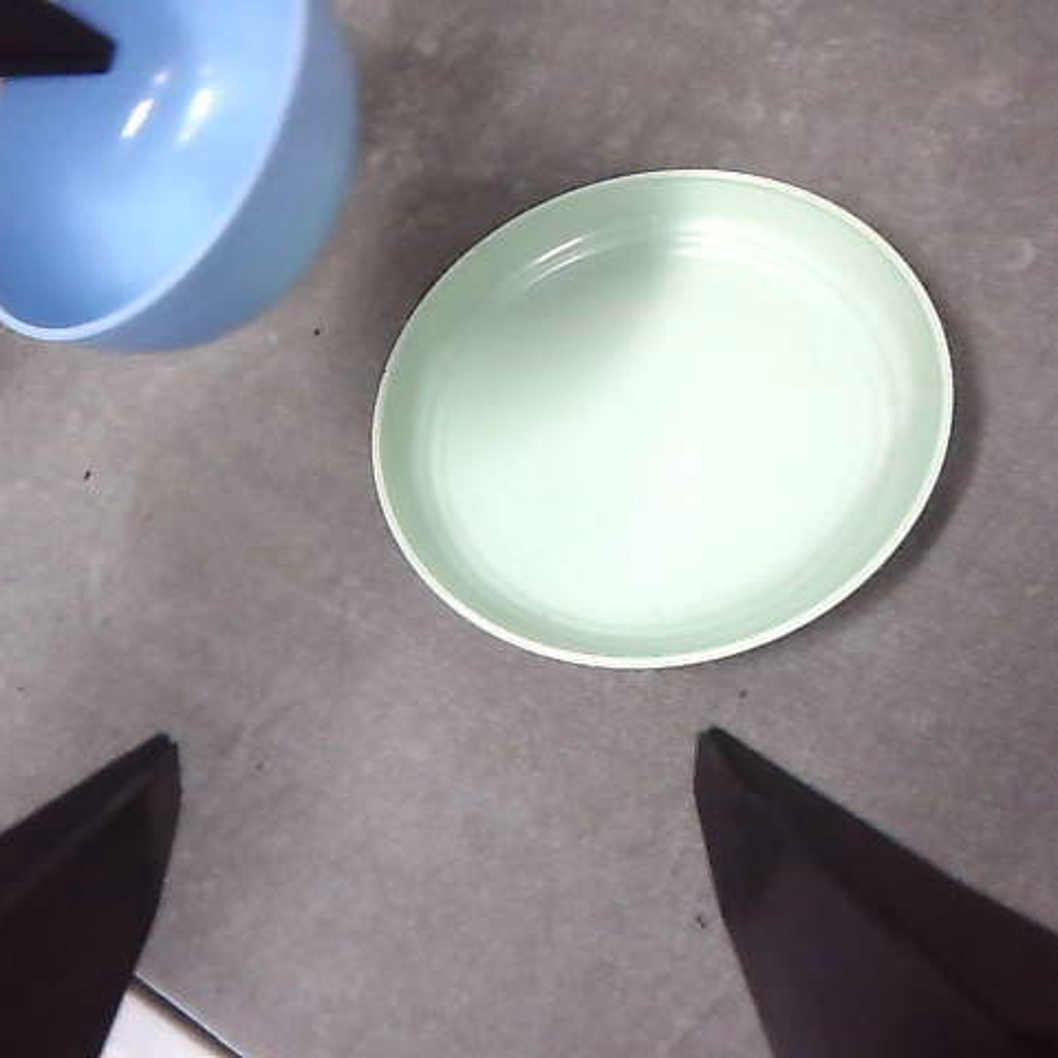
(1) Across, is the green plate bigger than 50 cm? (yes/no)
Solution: No
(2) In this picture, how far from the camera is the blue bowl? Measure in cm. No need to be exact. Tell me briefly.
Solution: Estimated at 35 cm.
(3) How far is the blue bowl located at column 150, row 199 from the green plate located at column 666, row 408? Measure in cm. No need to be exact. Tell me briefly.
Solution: roughly 20 cm
